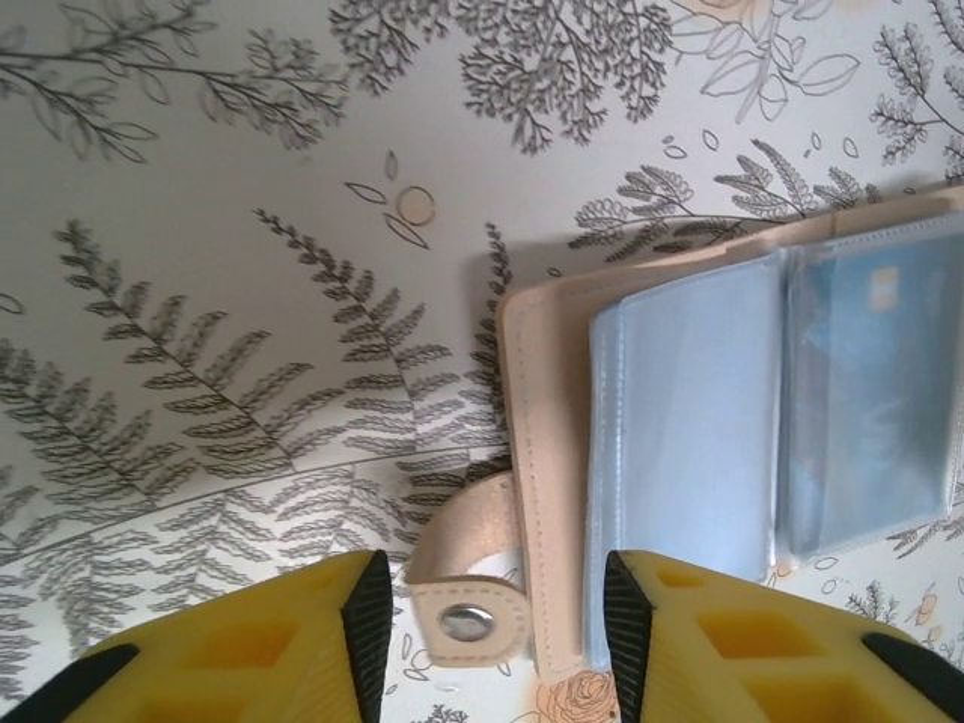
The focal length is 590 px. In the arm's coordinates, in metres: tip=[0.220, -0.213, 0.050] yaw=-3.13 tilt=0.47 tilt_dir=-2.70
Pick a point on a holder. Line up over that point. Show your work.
Holder: pixel (550, 452)
Where the gripper would land: (422, 480)
Gap right in the picture ≈ 0.028 m
Gap up in the picture ≈ 0.004 m
Picture right, in the arm's axes = (cos(yaw), sin(yaw)) = (cos(-3.13), sin(-3.13)) = (-1.000, -0.012)
Picture up, in the arm's axes = (-sin(yaw), cos(yaw)) = (0.012, -1.000)
Move = gap right * picture right + gap up * picture up = 0.028 * (-1.000, -0.012) + 0.004 * (0.012, -1.000) = (-0.028, -0.004) m
Target = tip + move = (0.220, -0.213) + (-0.028, -0.004) = (0.192, -0.217) m
Length of the move = sqrt((-0.028)^2 + (-0.004)^2) = 0.028 m
Lined up to begin with (within 0.02 m)? 0.028 >= 0.02, so no
